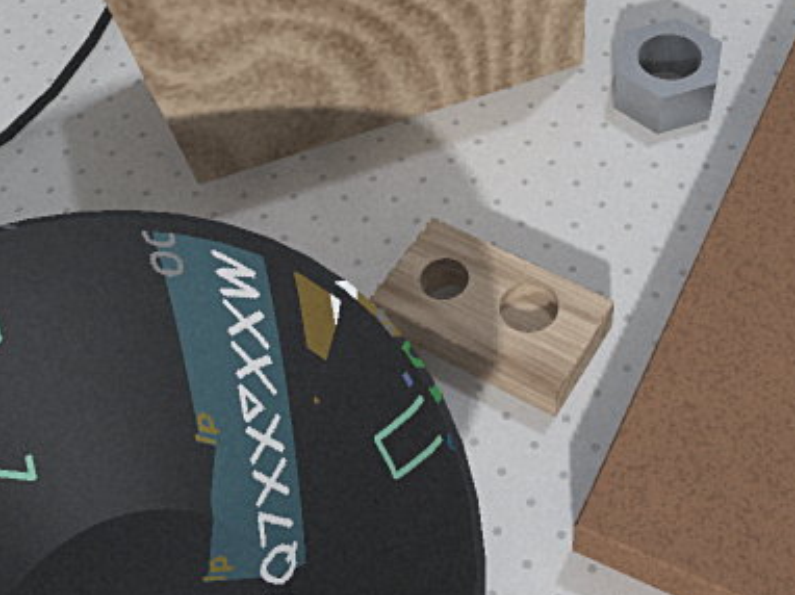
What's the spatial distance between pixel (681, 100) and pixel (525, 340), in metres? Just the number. 0.10
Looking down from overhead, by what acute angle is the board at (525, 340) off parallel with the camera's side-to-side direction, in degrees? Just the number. 34
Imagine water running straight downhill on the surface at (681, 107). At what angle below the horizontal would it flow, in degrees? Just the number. 90
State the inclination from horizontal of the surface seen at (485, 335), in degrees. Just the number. 0
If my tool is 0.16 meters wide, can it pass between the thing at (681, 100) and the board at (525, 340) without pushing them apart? No
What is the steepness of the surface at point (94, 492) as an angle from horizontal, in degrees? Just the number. 47
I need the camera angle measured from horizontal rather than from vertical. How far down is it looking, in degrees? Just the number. 57
